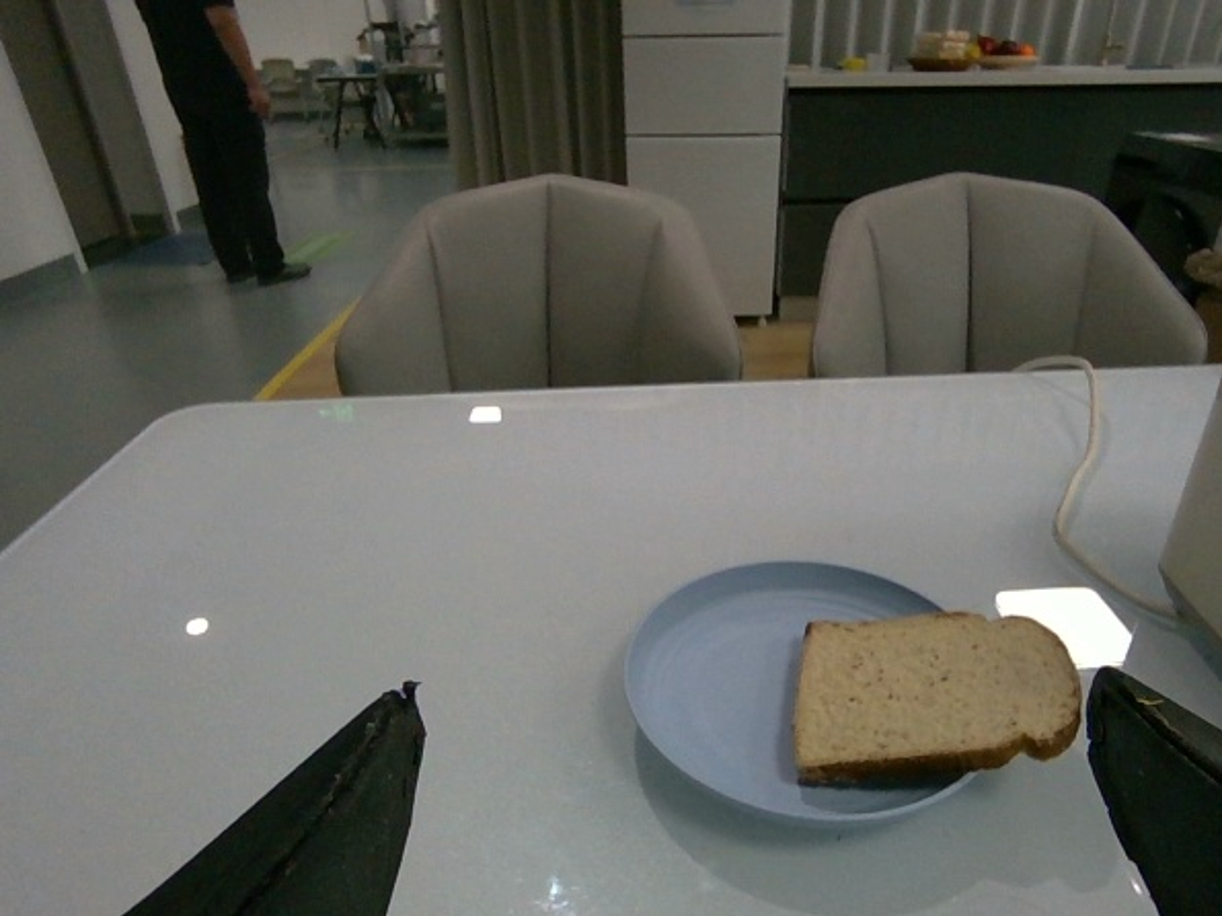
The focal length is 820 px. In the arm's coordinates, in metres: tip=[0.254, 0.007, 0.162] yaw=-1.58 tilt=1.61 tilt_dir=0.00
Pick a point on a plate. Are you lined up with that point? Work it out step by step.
Plate: pixel (709, 660)
Going straight down, the gripper lands: below the image
Offset right in the image ~ 0.030 m
Offset up in the image ~ 0.302 m
Image right, in the arm's axes = (cos(yaw), sin(yaw)) = (cos(-1.58), sin(-1.58)) = (-0.009, -1.000)
Image up, in the arm's axes = (-sin(yaw), cos(yaw)) = (1.000, -0.009)
Move = offset right * image right + offset up * image up = 0.030 * (-0.009, -1.000) + 0.302 * (1.000, -0.009) = (0.302, -0.033) m
New position = tip + move = (0.254, 0.007) + (0.302, -0.033) = (0.556, -0.026) m
Distance to move = sqrt(0.302**2 + (-0.033)**2) = 0.304 m
Lined up (within 0.02 m)? 0.304 >= 0.02, so no
